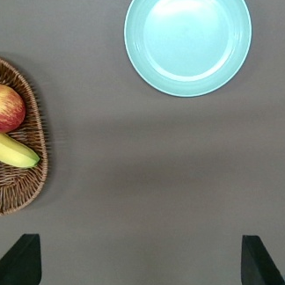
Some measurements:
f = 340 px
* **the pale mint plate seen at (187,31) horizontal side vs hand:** right
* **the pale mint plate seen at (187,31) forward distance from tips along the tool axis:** 0.397 meters
